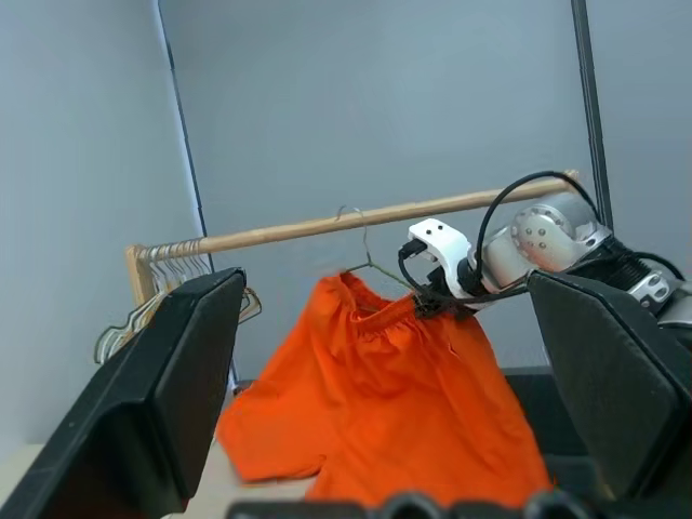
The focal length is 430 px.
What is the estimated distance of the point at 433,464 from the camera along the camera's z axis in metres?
0.449

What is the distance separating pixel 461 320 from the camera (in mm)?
479

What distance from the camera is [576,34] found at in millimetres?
1064

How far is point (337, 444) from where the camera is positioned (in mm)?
496

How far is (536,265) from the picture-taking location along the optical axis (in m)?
0.373

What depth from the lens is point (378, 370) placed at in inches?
20.37

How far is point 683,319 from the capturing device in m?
0.302

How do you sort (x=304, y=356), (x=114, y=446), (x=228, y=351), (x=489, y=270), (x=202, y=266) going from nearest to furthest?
(x=114, y=446)
(x=228, y=351)
(x=489, y=270)
(x=304, y=356)
(x=202, y=266)

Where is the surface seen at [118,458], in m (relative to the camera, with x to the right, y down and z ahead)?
(-0.033, 0.029, 0.062)

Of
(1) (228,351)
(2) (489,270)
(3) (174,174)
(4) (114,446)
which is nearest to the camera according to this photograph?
(4) (114,446)

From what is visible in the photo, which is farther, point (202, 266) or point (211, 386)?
point (202, 266)

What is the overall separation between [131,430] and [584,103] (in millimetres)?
1302

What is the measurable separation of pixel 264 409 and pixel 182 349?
506 mm

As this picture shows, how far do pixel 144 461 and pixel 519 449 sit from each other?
1.471ft

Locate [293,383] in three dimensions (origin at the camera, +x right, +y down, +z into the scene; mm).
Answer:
(-63, 155, 552)

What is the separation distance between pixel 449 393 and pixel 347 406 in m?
0.127

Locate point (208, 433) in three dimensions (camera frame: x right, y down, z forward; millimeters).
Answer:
(-25, 32, 80)

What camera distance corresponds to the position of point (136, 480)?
66 mm

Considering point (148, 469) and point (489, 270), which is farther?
point (489, 270)

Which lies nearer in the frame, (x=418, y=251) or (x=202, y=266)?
(x=418, y=251)

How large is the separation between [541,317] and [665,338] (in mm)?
36

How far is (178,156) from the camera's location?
1.435 m

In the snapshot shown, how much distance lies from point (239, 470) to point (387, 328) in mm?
238
